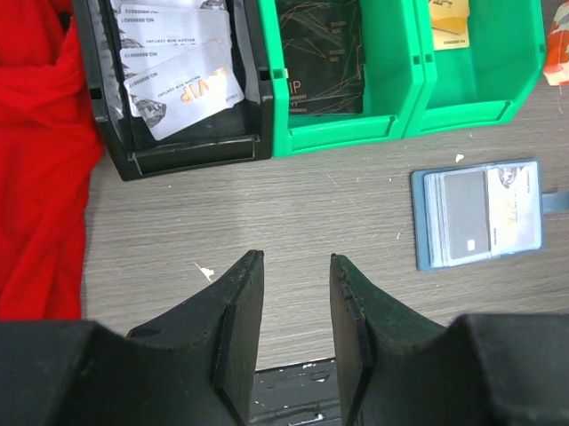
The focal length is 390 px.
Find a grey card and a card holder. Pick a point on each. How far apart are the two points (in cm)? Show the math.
Grey card: pixel (465, 190), depth ≈ 38.7 cm
Card holder: pixel (483, 204), depth ≈ 39.3 cm
Difference across the image ≈ 2.5 cm
Depth difference = 39.3 - 38.7 = 0.6 cm
Total distance = √(difference across the image² + depth difference²) = √(2.5² + 0.6²) = 2.6 cm
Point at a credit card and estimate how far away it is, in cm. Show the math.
Position in the image: (187, 88)
Edges: (139, 111), (230, 69)
Span in pixels = √((230 - 139)² + (111 - 69)²) = 100 px
Actual span ≈ 8.4 cm
Depth = focal length × actual span / span in pixels = 390 × 8.4 / 100 = 32.8 cm
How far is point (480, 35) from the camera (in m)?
0.38
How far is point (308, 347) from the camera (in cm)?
37.3
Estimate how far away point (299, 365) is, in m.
0.37
